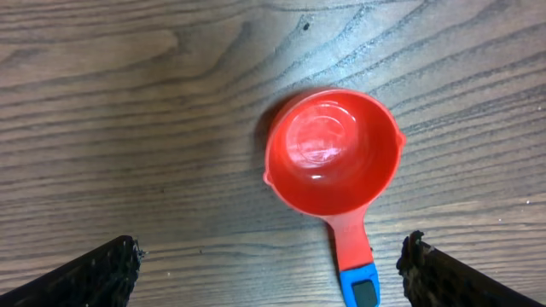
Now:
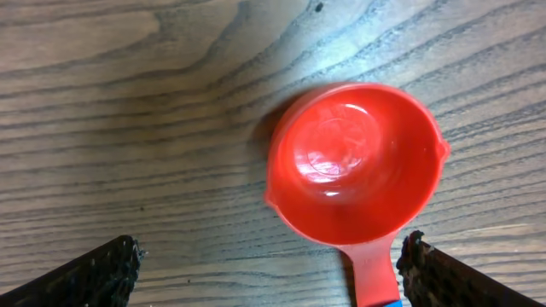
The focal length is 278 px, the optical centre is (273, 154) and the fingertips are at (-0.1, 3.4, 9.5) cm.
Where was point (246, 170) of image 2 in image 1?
[248, 158]
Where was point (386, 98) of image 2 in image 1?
[358, 101]
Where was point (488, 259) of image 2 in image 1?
[448, 231]
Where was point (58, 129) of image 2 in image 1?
[94, 125]
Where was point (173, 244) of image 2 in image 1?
[188, 220]
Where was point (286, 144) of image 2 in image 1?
[280, 137]
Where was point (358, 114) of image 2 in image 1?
[338, 112]
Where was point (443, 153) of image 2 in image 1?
[400, 145]
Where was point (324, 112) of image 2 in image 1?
[311, 111]
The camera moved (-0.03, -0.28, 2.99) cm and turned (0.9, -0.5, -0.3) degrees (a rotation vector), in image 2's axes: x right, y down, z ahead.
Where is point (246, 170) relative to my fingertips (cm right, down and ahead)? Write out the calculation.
Same point in image 1: (248, 158)
Lens distortion: small
With the camera's turn undone = (248, 158) rotated by (-0.9, 0.5, 0.3) degrees = (250, 162)
Shift in y = 162 - 170 = -8 px, too small to triangulate
Estimated depth: about 13.3 cm
Right of the camera = (x - centre x) * depth / focal length = (246 - 273) * 13.3 / 278 = -1.3 cm
Down from the camera = (y - centre y) * depth / focal length = (170 - 154) * 13.3 / 278 = 0.8 cm
Offset = (right, down, depth) - fingertips = (-1.3, 0.8, 13.3) - (-0.1, 3.4, 9.5) = (-1.2, -2.6, 3.8) cm
Is that point where the fingertips would close? no
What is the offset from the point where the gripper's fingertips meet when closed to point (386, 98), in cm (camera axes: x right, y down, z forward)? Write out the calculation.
Same point in image 1: (358, 101)
Lens distortion: small
With the camera's turn undone = (358, 101) rotated by (-0.9, 0.5, 0.3) degrees = (361, 106)
Shift in x = 361 - 386 = -25 px
Pixels from centre = 361 - 273 = 88 px
Depth = (focal length * move right - pixels from centre * move ahead) / shift = (278 * (-0.03) - 88 * 2.99) / (-25) = (-8.34 - 263.12) / (-25) = -271.46 / (-25) = 10.9 cm
Right of the camera = (x - centre x) * depth / focal length = (386 - 273) * 10.9 / 278 = 4.4 cm
Down from the camera = (y - centre y) * depth / focal length = (98 - 154) * 10.9 / 278 = -2.2 cm
Offset = (right, down, depth) - fingertips = (4.4, -2.2, 10.9) - (-0.1, 3.4, 9.5) = (4.5, -5.6, 1.4) cm
Is that point where the fingertips would close? no
